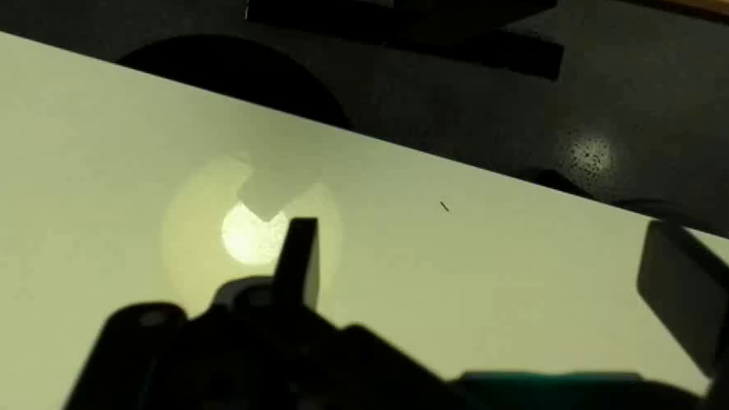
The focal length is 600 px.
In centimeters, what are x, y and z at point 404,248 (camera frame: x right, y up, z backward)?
(3.0, -3.2, -45.3)

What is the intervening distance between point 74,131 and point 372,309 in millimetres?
245

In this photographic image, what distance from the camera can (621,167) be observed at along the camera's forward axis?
1270 millimetres

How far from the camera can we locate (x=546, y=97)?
4.021ft

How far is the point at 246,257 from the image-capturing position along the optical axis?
437mm

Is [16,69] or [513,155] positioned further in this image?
[513,155]

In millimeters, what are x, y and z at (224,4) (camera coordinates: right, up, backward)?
(-271, 387, -1143)

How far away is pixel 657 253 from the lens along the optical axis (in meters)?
0.151

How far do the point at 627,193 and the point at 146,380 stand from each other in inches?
52.32

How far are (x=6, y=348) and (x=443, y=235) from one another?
1.045 feet

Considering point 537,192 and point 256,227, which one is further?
point 537,192

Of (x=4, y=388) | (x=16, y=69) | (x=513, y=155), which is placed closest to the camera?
(x=16, y=69)

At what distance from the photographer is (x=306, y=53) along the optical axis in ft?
3.785

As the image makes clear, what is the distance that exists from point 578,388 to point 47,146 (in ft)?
1.321

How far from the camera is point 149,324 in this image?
105mm

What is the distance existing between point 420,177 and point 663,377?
0.875 feet

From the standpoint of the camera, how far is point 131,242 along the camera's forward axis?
0.423 meters

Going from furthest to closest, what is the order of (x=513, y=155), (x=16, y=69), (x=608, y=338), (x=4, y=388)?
(x=513, y=155) → (x=608, y=338) → (x=4, y=388) → (x=16, y=69)

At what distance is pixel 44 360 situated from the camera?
1.399ft

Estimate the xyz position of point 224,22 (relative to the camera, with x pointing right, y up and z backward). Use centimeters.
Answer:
(-27.2, 35.4, -114.8)

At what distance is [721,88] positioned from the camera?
1.273m

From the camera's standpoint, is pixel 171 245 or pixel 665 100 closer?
pixel 171 245

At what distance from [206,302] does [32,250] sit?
12.2 centimetres
